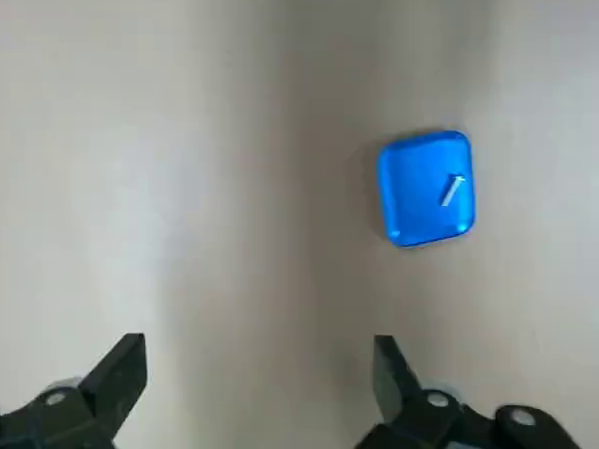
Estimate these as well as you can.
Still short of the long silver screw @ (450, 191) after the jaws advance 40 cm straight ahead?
Nope.
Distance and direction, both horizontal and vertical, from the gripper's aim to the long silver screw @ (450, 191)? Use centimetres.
right by 16.4, then up by 4.6
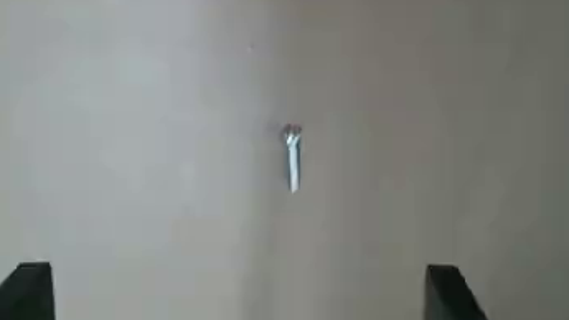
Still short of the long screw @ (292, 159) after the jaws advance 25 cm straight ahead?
Nope.
